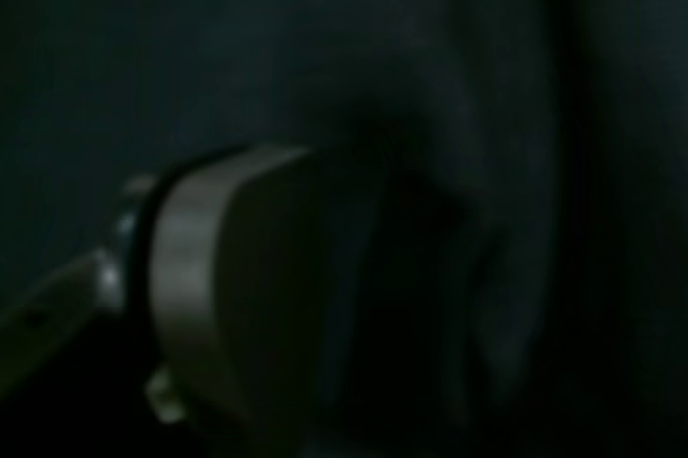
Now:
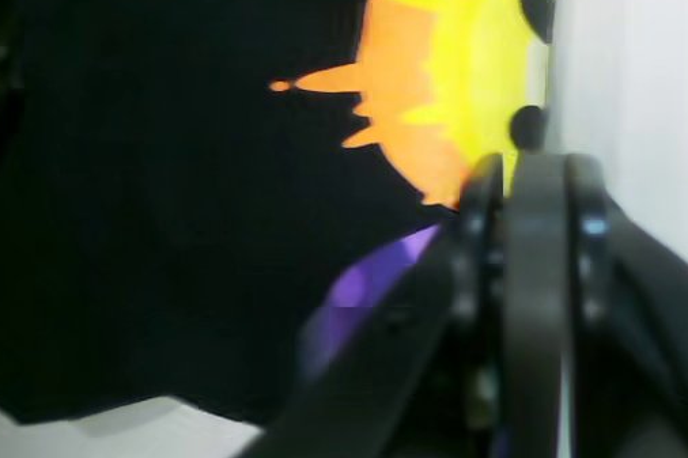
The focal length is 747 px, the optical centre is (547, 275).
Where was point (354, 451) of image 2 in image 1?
on the gripper
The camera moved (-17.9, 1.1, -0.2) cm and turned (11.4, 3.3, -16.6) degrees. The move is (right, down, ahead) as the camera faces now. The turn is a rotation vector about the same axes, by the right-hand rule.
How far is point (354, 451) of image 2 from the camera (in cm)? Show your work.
Match in image 1: it moves with the camera, so can't triangulate
Estimated depth: about 6.8 cm
